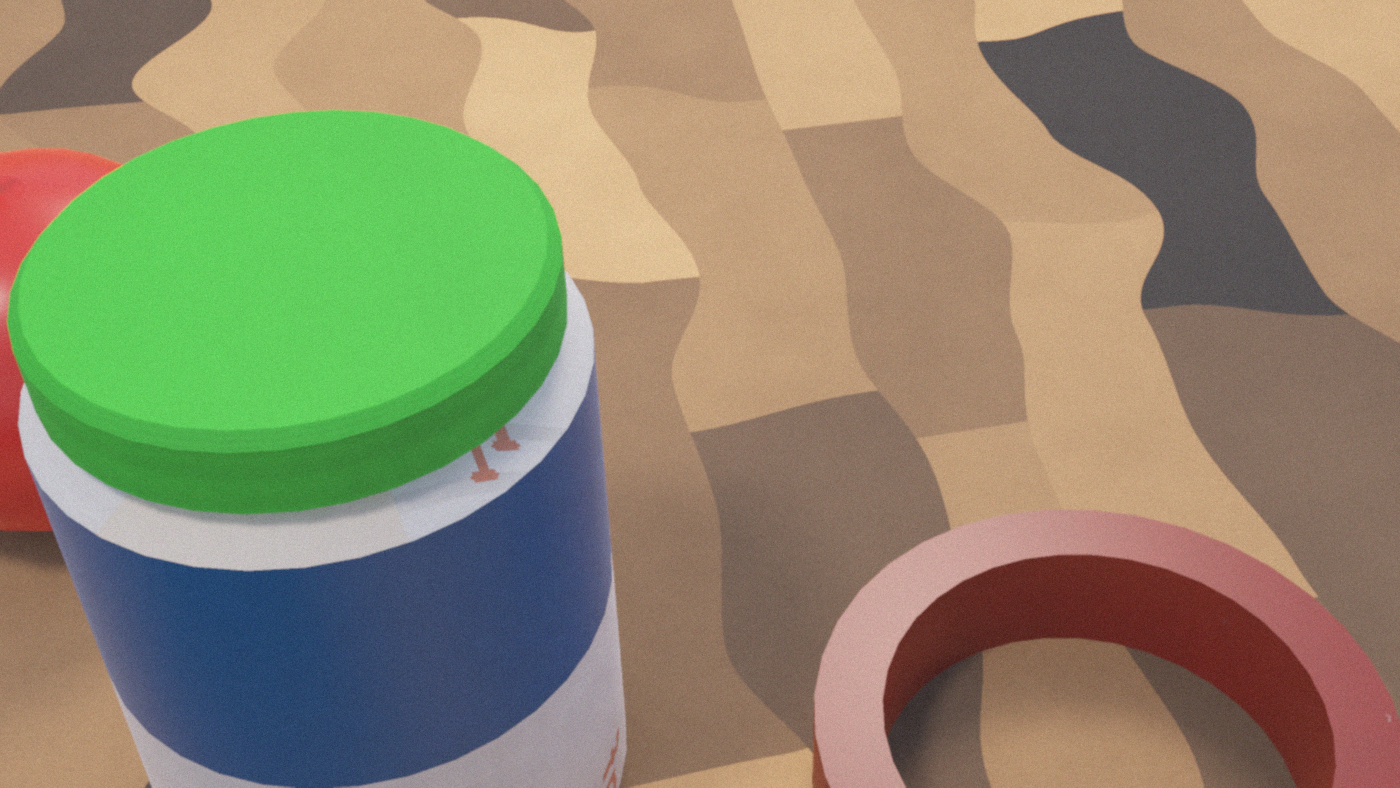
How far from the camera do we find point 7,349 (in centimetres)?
32.7

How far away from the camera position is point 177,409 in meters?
0.225

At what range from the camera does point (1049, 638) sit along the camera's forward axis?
1.142ft

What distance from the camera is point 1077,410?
39.7 centimetres

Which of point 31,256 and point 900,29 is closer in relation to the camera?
point 31,256

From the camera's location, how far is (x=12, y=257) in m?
0.331

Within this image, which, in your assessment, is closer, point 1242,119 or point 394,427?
point 394,427

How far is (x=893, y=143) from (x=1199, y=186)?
0.081 metres

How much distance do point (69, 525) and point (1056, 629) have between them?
0.622ft

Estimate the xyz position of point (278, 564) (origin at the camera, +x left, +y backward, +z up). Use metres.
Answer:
(0.055, -0.231, -0.022)

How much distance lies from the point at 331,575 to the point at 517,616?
3.3cm

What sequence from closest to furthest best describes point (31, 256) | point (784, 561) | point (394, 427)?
1. point (394, 427)
2. point (31, 256)
3. point (784, 561)

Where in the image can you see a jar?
(329,459)

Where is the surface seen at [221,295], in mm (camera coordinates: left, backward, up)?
(65, -242, 13)

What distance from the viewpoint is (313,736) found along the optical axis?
255mm

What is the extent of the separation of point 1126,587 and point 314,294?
171 mm

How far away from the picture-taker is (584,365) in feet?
0.849

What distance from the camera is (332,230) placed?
0.829 ft
